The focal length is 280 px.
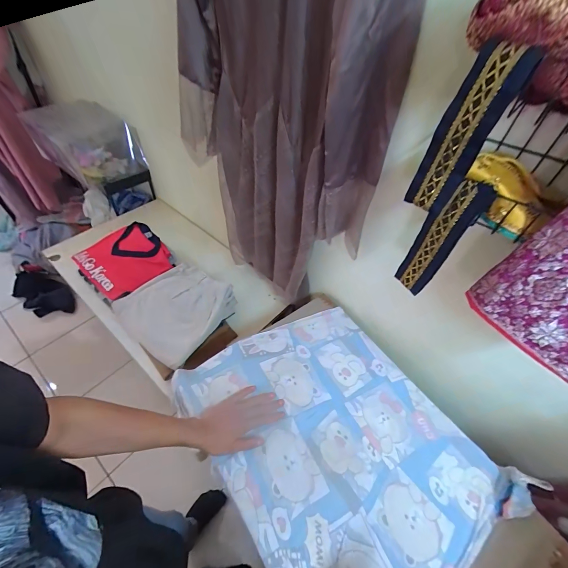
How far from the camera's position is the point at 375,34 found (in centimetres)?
37.4

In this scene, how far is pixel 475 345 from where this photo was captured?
2.567ft

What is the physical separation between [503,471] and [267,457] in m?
0.51

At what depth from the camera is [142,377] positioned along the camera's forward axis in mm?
1485

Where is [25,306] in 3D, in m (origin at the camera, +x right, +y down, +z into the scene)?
(-1.589, 0.139, 1.739)

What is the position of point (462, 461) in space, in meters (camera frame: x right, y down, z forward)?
(0.378, 0.376, 0.601)

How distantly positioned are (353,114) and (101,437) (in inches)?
24.13

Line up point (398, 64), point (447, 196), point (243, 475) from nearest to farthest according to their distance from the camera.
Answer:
point (447, 196) → point (398, 64) → point (243, 475)

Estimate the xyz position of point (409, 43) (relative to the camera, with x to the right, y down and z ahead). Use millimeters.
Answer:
(172, -330, 388)

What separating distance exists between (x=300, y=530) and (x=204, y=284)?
65.6cm

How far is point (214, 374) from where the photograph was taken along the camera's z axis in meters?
0.68

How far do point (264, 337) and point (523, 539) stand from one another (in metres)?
0.63

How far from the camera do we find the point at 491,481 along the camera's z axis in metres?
0.58

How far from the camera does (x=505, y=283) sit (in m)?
0.38

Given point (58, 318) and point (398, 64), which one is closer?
point (398, 64)

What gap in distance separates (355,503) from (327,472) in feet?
0.23

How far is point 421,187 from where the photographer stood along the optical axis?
0.36 metres

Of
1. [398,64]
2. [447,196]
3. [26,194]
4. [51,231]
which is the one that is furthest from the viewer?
[51,231]

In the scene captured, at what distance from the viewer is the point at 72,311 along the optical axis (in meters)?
1.78

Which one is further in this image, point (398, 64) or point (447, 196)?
point (398, 64)

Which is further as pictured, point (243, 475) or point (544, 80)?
point (243, 475)

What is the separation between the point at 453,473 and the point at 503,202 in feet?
1.82

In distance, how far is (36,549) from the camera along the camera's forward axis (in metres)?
0.25
